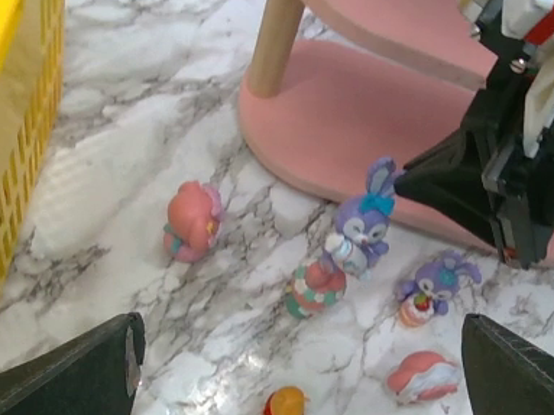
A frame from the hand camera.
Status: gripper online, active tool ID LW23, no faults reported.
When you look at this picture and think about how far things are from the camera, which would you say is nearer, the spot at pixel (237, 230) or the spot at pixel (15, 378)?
the spot at pixel (15, 378)
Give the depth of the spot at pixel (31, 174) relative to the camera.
43.5 cm
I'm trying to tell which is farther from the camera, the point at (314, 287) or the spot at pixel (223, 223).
the spot at pixel (223, 223)
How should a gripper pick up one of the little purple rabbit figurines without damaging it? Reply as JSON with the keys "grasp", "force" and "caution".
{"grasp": "close around the body or head rather than the ears", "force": "gentle", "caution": "the long ears stick out and could bend or snap"}
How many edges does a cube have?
A cube has twelve edges.
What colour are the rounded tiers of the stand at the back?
Pink
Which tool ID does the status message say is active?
The active tool ID is LW23.
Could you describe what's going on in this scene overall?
Several small, colourful toy figurines are scattered on a marble-patterned surface. A pink tiered stand sits behind them, and part of a yellow basket-like object shows on the left. Dark gripper parts reach in from the edges, with one black tip close to a rabbit figurine.
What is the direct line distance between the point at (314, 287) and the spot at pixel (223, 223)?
11.4 cm
